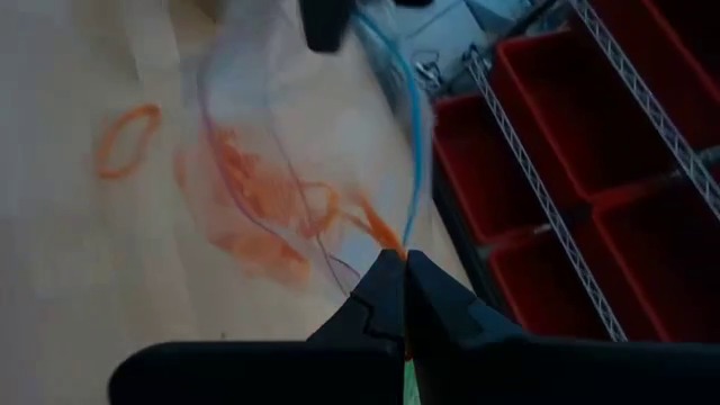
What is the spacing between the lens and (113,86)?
31.4cm

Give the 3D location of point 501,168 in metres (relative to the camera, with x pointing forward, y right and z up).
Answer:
(1.314, 0.494, 0.128)

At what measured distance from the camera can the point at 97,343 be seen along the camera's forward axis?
23.1cm

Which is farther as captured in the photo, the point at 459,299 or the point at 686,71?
the point at 686,71

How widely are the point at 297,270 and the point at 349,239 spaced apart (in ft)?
0.248

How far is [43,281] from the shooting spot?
0.228m

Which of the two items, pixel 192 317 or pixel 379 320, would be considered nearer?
pixel 379 320

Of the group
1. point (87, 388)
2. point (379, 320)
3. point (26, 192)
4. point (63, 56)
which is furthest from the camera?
point (63, 56)

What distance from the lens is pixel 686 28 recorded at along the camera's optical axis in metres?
0.885

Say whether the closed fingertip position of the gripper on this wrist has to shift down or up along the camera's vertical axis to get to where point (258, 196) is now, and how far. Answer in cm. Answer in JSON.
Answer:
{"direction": "up", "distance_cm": 2.6}

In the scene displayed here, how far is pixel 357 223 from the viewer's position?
16.33 inches

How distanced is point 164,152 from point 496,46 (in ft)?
3.743

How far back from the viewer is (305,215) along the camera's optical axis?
0.377 m

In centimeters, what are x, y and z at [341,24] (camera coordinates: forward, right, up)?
(12.3, -0.8, 6.1)

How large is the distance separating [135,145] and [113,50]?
0.333ft

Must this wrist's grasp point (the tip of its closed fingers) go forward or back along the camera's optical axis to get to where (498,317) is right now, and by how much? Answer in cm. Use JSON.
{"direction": "back", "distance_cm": 4.4}

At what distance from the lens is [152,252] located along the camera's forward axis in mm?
274

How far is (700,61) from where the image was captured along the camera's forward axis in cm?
86.0

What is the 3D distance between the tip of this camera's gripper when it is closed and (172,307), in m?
0.225

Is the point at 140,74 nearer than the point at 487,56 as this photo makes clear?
Yes

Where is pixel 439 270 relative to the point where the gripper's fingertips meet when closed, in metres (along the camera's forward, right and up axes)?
(-0.021, 0.008, 0.002)

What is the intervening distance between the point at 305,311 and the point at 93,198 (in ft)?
0.616

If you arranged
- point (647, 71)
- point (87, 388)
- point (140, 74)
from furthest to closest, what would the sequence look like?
1. point (647, 71)
2. point (140, 74)
3. point (87, 388)

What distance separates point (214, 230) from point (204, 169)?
6.0 cm

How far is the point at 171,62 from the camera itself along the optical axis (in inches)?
14.20

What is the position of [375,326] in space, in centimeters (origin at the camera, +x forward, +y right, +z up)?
(6.2, 0.2, -2.1)

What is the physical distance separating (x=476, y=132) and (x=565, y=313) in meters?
0.692
